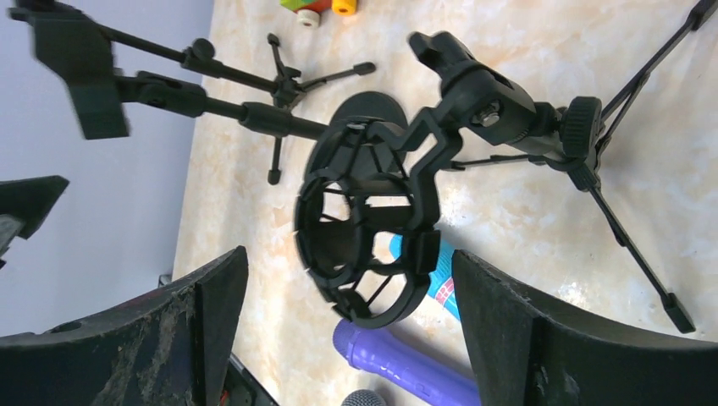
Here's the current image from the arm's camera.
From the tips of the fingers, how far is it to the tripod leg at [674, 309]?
The fingertips are 8.0 in from the tripod leg at [674, 309].
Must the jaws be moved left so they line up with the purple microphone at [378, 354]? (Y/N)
N.
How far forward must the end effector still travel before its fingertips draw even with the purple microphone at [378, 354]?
1.2 in more.
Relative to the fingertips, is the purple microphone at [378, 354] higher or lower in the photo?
In the photo, the purple microphone at [378, 354] appears lower than the fingertips.
